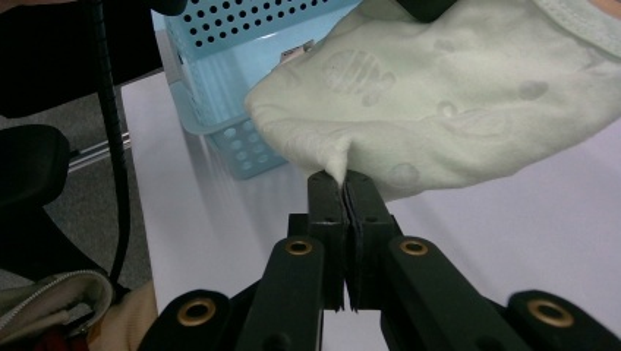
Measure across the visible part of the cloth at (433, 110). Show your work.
Physical size ≈ 5.7 cm
Edge pixels: (433, 22), (433, 189)
Size in pixels = 189 − 22 = 167 px
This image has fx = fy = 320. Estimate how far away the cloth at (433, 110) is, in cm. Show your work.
Depth = focal length × physical size / size in pixels = 320 × 5.7 / 167 = 10.9 cm
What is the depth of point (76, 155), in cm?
120.3
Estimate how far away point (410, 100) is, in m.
0.111
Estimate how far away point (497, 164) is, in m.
0.093
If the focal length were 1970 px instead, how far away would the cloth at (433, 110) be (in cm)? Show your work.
Depth = focal length × physical size / size in pixels = 1970 × 5.7 / 167 = 67.2 cm
